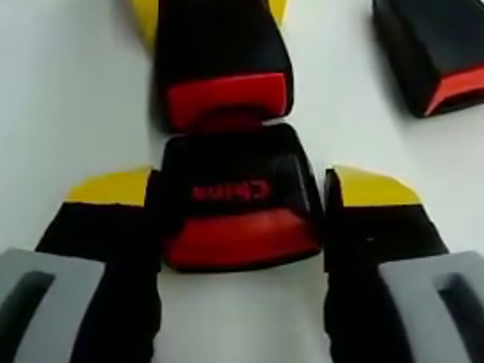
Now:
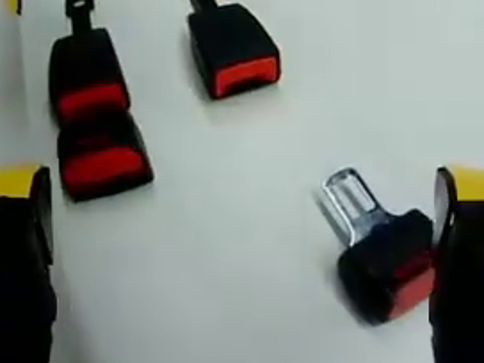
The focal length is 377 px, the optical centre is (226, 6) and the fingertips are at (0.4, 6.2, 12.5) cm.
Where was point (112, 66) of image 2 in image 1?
[269, 46]
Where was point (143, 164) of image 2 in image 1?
[309, 235]
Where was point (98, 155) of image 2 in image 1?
[238, 219]
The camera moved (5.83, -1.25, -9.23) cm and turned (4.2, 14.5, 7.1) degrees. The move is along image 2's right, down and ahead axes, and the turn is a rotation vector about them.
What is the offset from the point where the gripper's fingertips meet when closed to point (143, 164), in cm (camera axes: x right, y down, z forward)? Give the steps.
In image 1: (309, 235)
Lens distortion: too large to triangulate
Depth by eye ≈ 18.8 cm
Right of the camera ≈ -4.5 cm
Down from the camera ≈ 8.6 cm
Offset = (right, down, depth) − fingertips = (-4.5, 8.6, 18.8) − (0.4, 6.2, 12.5) = (-4.9, 2.4, 6.3) cm
Between the fingers? no
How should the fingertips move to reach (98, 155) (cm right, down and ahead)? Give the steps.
In image 1: (238, 219)
Lens distortion: large, but it mostly cancels out here
Corrected for the turn = (238, 219) rotated by (-4.2, -14.5, -7.1) degrees = (170, 264)
Disparity in y = 264 − 155 = 109 px
Pixels from centre = 264 − 6 = 258 px
Depth = (focal length × move down − pixels from centre × move ahead) ÷ disparity = (377 × (-1.25) − 258 × (-9.23)) ÷ 109 = (-471.25 − (-2381.34)) ÷ 109 = 1910.09 ÷ 109 = 17.5 cm
Right of the camera ≈ -6.6 cm
Down from the camera ≈ 7.7 cm
Offset = (right, down, depth) − fingertips = (-6.6, 7.7, 17.5) − (0.4, 6.2, 12.5) = (-7.0, 1.5, 5.0) cm
Between the fingers? no
